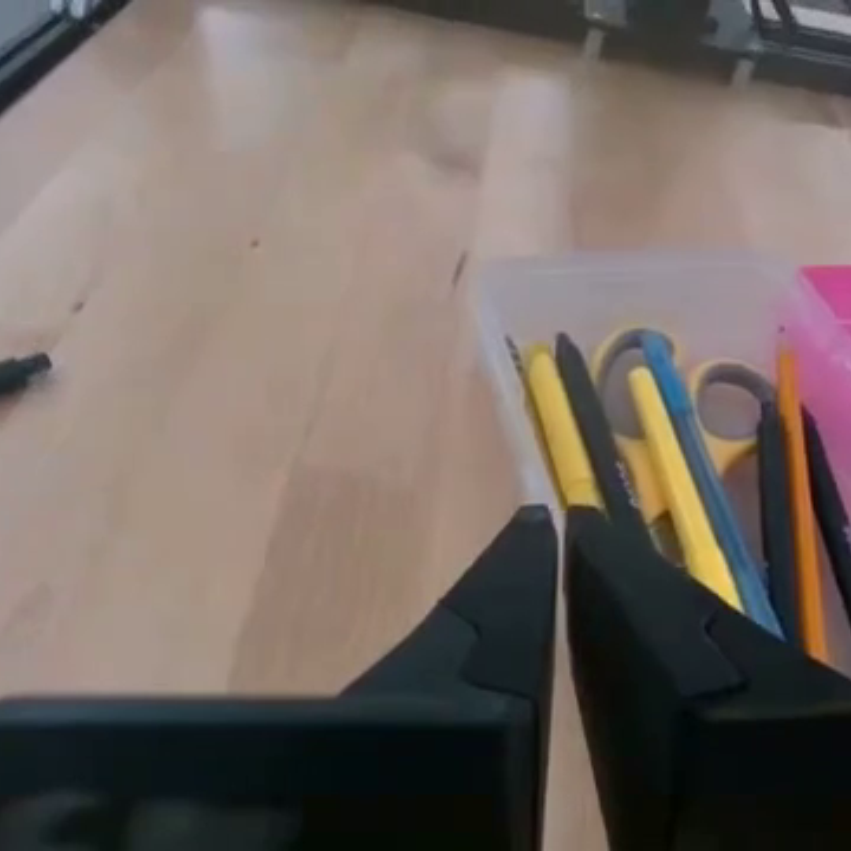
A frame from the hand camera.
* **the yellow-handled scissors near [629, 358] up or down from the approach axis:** down
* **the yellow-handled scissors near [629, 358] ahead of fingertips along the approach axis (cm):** 19.5
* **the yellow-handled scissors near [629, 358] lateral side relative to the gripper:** right
